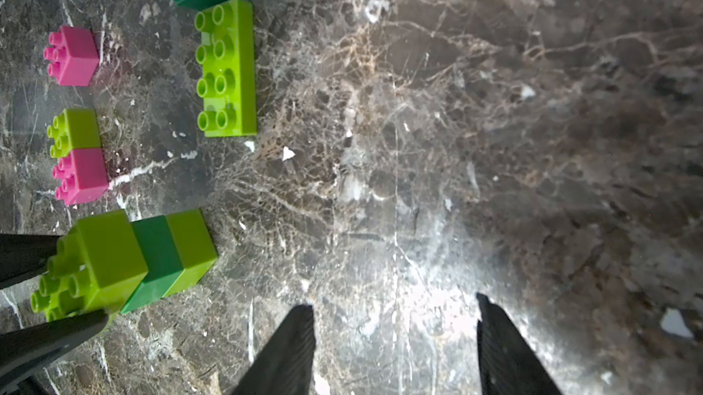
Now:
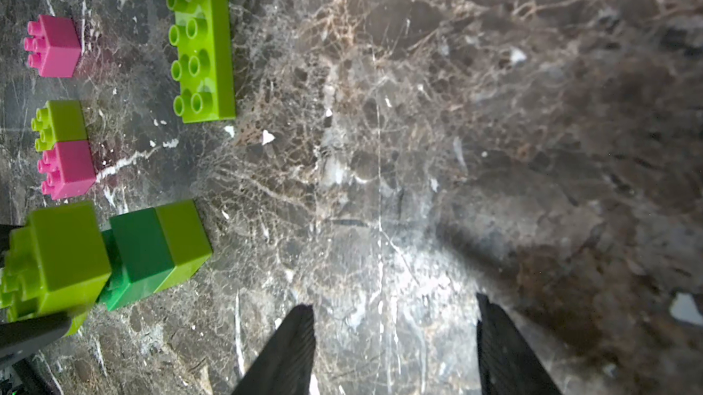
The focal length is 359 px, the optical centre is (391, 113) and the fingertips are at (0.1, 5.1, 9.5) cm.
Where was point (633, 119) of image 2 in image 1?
[629, 153]
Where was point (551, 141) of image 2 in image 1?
[556, 169]
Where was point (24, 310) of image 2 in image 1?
[71, 308]
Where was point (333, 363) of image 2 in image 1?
[345, 369]
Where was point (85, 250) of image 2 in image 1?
[126, 252]
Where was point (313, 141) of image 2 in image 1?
[333, 159]
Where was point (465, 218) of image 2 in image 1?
[476, 236]
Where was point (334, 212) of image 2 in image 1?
[351, 227]
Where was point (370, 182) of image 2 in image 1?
[387, 200]
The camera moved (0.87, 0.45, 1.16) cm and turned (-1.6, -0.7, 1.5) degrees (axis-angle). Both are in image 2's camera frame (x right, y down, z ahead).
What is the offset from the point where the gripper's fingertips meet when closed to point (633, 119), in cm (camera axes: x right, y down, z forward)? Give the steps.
In image 1: (629, 153)
Lens distortion: small, but non-square pixels can throw off triangulation
Depth by eye ~ 8.7 cm
Right of the camera = (x - centre x) * depth / focal length = (633 - 391) * 8.7 / 359 = 5.9 cm
Down from the camera = (y - centre y) * depth / focal length = (119 - 113) * 8.7 / 359 = 0.1 cm
From the fingertips = (right, down, depth) - fingertips = (5.9, 0.1, 8.7) - (0.1, 5.1, 9.5) = (5.8, -5.0, -0.8) cm
If I closed now, would that point be between the fingertips? no
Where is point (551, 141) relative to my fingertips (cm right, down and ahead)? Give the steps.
In image 1: (556, 169)
Lens distortion: small, but non-square pixels can throw off triangulation
Depth by eye ~ 9.7 cm
Right of the camera = (x - centre x) * depth / focal length = (551 - 391) * 9.7 / 359 = 4.3 cm
Down from the camera = (y - centre y) * depth / focal length = (141 - 113) * 9.7 / 359 = 0.8 cm
From the fingertips = (right, down, depth) - fingertips = (4.3, 0.8, 9.7) - (0.1, 5.1, 9.5) = (4.2, -4.3, 0.2) cm
If I closed now, would that point be between the fingertips? no
